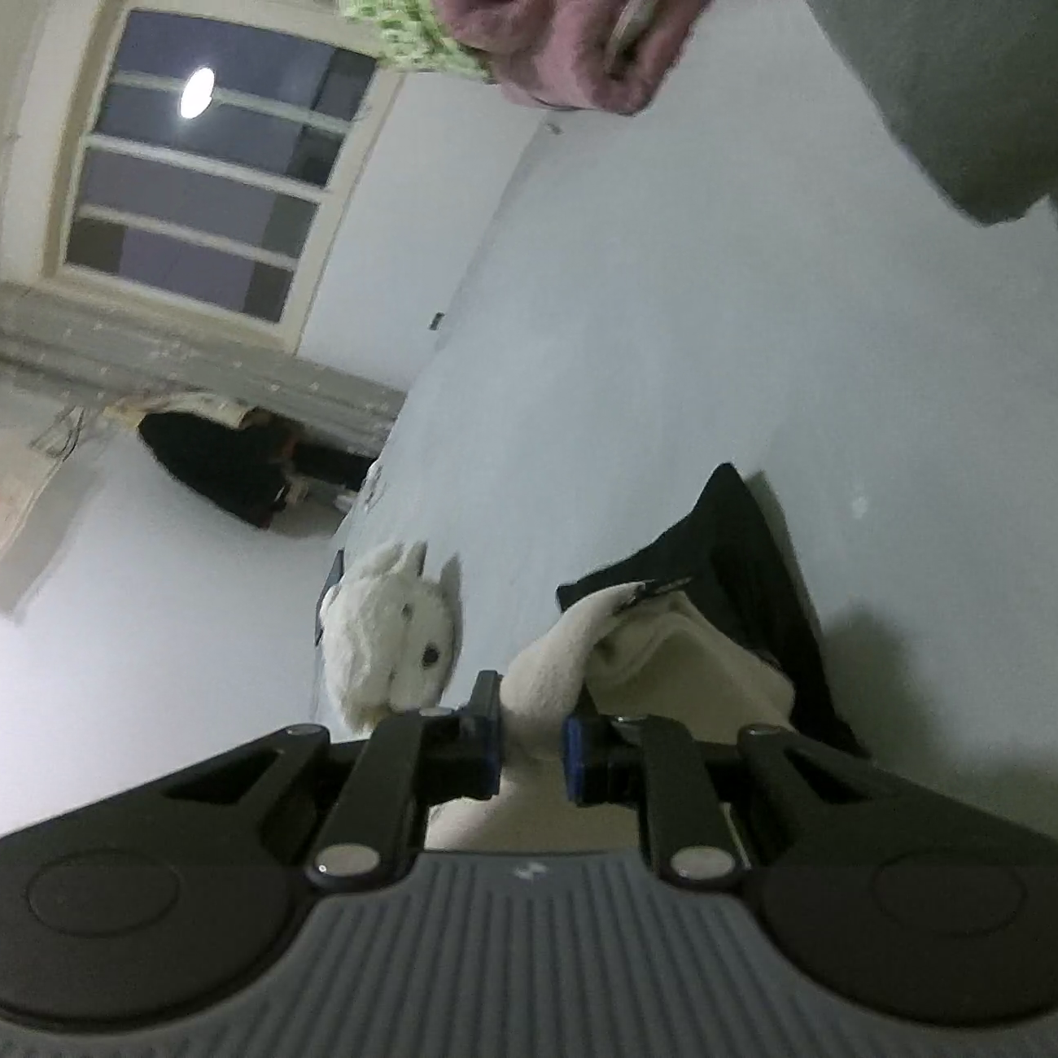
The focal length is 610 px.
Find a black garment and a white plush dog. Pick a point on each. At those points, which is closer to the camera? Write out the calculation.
Black garment: pixel (723, 545), depth ≈ 24.3 cm
White plush dog: pixel (388, 622), depth ≈ 54.4 cm
Compare the depths: 24.3 < 54.4
Answer: black garment
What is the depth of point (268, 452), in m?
2.423
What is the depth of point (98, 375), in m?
2.224
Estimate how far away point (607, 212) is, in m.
0.540
